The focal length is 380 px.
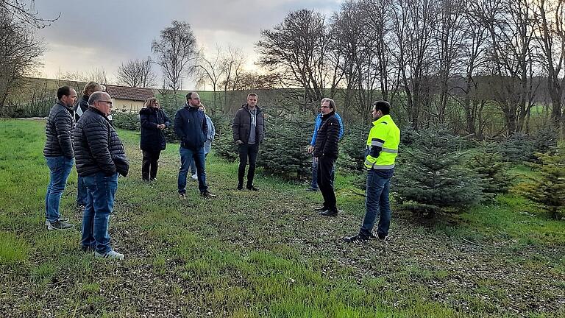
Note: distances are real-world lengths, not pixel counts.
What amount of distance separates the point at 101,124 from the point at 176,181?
494cm

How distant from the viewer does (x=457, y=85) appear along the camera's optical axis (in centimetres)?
2375

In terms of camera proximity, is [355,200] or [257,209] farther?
[355,200]

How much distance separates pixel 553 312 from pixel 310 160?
690cm

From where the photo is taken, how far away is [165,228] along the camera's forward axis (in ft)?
17.1

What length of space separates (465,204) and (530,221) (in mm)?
2010

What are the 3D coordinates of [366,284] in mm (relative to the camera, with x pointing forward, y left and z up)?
(3740, -827, -1231)

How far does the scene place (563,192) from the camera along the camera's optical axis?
7.32 meters

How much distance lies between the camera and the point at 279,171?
33.2ft

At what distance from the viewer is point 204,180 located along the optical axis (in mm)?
7320

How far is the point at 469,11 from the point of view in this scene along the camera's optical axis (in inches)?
878

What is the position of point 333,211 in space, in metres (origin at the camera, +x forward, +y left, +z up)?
(6.63, -0.89, -0.92)

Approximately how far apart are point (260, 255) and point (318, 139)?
108 inches

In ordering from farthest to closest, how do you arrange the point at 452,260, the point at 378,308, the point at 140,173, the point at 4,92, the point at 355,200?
1. the point at 4,92
2. the point at 140,173
3. the point at 355,200
4. the point at 452,260
5. the point at 378,308

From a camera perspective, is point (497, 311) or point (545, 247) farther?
point (545, 247)

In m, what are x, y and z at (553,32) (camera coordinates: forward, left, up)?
(20.02, -14.24, 6.67)

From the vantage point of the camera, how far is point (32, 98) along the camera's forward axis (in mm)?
37812

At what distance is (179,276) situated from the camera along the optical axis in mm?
3760

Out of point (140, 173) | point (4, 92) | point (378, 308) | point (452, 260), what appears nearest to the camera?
point (378, 308)

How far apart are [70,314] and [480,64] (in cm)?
2486

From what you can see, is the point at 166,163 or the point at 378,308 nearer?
the point at 378,308

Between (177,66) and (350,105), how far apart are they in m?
21.5

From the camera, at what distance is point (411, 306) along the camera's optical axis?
330cm
